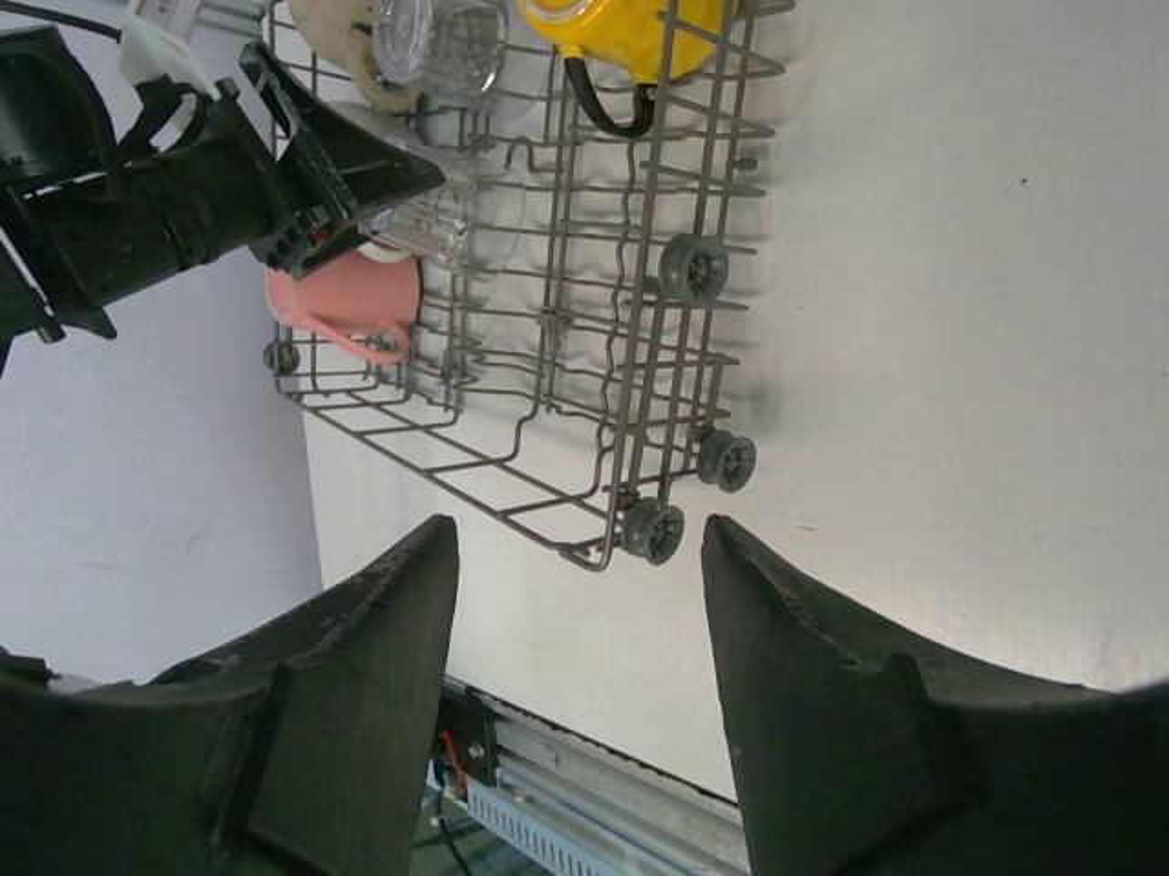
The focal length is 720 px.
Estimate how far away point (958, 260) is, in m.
0.308
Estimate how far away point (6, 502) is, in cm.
70.9
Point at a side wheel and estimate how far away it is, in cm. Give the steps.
Pixel: (651, 537)
Endpoints: (642, 556), (662, 507)
Span in pixels = √((662 - 642)² + (556 - 507)²) = 53 px
Physical span ≈ 2.5 cm
Depth = focal length · physical span / span in pixels = 720 · 2.5 / 53 = 34.0 cm
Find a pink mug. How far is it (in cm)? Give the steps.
Pixel: (358, 296)
Endpoints: (268, 295), (415, 313)
Span in pixels = √((415 - 268)² + (313 - 295)²) = 148 px
Physical span ≈ 11.6 cm
Depth = focal length · physical span / span in pixels = 720 · 11.6 / 148 = 56.4 cm
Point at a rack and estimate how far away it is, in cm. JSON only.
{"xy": [554, 396], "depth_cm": 49.7}
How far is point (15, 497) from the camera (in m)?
0.714
